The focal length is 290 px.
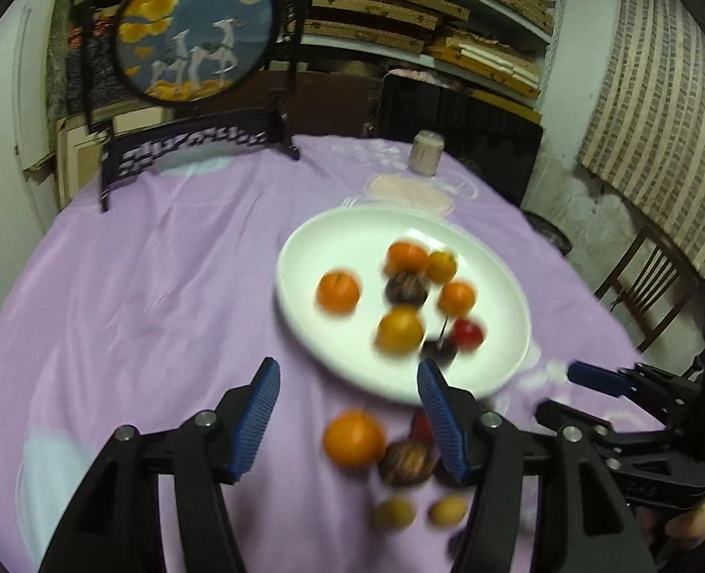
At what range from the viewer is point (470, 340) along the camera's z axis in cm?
23.6

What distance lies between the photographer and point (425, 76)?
1063mm

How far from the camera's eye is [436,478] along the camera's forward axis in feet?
0.56

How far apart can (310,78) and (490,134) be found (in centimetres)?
88.3

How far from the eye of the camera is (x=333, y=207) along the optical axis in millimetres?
408

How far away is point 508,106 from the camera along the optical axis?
1.14m

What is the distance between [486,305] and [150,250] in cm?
38.1

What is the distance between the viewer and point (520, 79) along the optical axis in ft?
3.48

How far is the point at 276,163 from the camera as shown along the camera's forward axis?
50.2 cm

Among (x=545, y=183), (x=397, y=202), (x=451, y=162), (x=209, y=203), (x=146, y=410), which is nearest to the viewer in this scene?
(x=146, y=410)

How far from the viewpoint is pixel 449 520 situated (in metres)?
0.13

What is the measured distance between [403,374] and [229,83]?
53.3 centimetres

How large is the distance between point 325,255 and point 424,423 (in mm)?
194

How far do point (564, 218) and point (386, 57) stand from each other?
1.25 metres

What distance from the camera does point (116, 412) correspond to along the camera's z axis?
14.8 cm

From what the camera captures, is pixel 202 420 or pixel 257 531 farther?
pixel 257 531

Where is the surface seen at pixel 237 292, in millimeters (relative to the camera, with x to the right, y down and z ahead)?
(-107, 5, 259)

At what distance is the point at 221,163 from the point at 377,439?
526 millimetres

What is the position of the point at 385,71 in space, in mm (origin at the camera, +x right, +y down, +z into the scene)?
(155, -989, 1074)

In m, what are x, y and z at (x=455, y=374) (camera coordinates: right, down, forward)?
(0.088, 0.075, 0.231)

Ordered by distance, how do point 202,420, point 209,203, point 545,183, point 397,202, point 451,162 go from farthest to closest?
1. point 545,183
2. point 451,162
3. point 397,202
4. point 209,203
5. point 202,420

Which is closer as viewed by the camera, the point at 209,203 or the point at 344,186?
the point at 209,203
